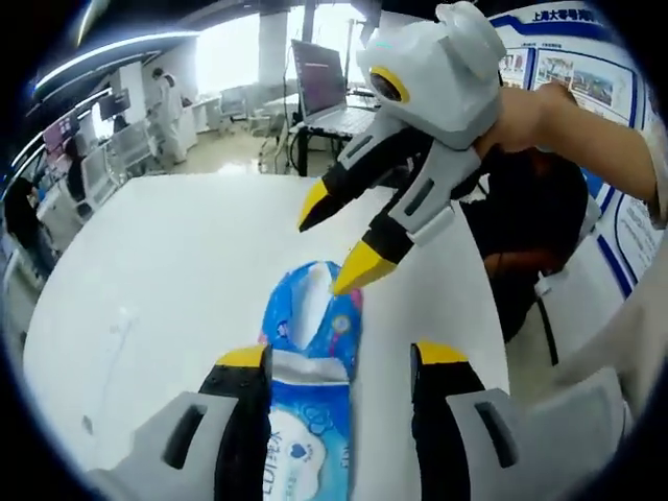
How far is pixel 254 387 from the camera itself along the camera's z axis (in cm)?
6.7

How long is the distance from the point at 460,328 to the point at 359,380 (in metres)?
0.160

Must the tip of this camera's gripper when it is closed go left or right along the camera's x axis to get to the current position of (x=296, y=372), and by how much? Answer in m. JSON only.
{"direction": "left", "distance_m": 0.040}

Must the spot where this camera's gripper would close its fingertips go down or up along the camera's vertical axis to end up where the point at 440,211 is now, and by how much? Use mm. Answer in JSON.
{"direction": "up", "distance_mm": 72}

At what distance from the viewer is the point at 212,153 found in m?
2.666

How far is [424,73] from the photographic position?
7.3cm

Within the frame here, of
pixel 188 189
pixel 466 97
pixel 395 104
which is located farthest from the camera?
pixel 188 189

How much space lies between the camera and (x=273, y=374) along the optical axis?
0.177 metres

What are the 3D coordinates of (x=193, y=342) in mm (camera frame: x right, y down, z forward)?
(-194, 123, 221)

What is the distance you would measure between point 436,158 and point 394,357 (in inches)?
8.70

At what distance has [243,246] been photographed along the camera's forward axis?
347mm

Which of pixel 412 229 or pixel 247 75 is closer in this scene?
pixel 412 229

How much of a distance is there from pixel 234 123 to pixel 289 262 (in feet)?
14.586

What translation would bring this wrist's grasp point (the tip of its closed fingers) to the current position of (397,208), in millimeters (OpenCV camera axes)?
(37, -75, 8)

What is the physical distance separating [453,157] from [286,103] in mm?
1981

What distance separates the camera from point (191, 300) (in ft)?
0.869

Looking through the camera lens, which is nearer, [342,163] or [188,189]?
[342,163]

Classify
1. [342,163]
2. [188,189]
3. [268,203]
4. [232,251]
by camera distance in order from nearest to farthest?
[342,163], [232,251], [268,203], [188,189]

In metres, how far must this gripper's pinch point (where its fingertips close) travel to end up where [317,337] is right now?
0.085

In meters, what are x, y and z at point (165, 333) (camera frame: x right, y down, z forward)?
(-0.249, 0.120, 0.219)

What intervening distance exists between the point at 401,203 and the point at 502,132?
0.090 meters

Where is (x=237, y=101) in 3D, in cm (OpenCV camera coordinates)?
(-195.6, -274.2, 311.6)

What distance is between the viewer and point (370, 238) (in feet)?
0.462

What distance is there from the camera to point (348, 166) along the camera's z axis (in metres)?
0.165

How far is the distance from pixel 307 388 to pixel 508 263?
79.2cm

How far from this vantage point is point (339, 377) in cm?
19.1

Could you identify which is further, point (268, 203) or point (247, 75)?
point (247, 75)
